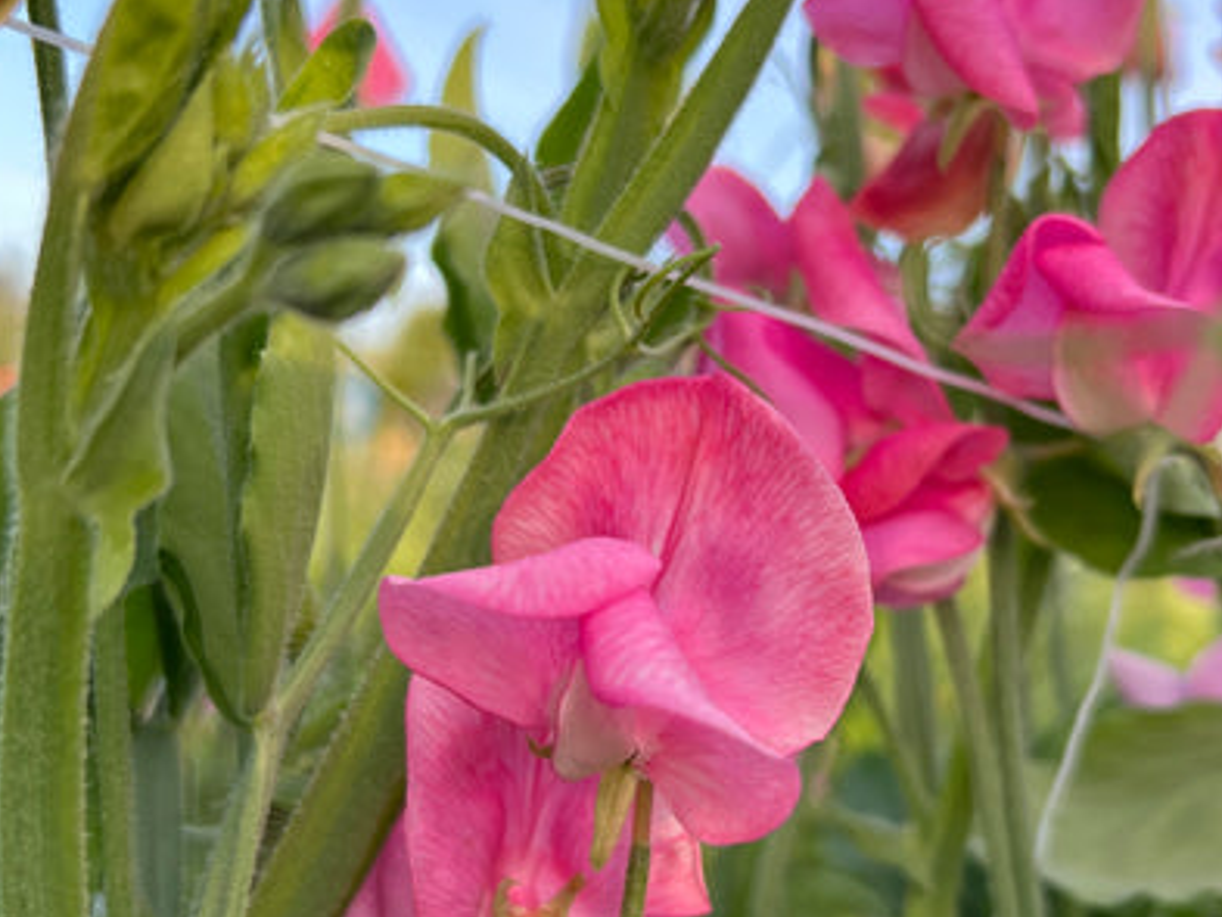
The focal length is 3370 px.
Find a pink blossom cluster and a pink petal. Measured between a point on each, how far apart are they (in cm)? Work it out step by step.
Pink blossom cluster: pixel (530, 763), depth ≈ 32.4 cm
Pink petal: pixel (716, 545), depth ≈ 30.4 cm
Gap across the image ≈ 2.7 cm
Depth gap = 32.4 − 30.4 = 2.0 cm
Distance = √(gap across the image² + depth gap²) = √(2.7² + 2.0²) = 3.4 cm
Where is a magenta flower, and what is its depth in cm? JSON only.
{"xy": [660, 601], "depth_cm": 30.6}
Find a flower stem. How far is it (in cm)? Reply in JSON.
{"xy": [1018, 890], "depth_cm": 41.5}
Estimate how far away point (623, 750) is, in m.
0.304
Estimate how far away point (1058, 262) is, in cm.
36.5
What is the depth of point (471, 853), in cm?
31.9
